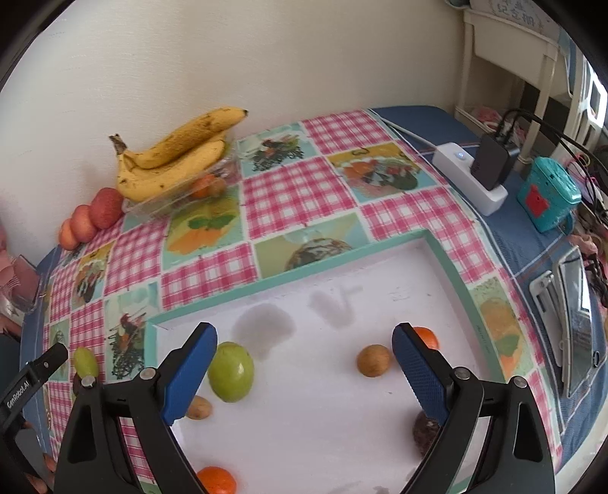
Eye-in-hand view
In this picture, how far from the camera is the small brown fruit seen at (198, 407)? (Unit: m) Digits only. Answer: 0.151
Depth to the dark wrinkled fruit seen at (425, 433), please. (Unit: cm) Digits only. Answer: 11.1
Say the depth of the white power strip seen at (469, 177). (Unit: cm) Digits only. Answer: 22.1
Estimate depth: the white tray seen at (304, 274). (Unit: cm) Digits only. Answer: 19.6
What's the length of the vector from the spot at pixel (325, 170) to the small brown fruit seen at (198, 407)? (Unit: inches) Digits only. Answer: 11.8
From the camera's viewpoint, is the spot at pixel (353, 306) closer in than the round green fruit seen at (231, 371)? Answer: Nope.
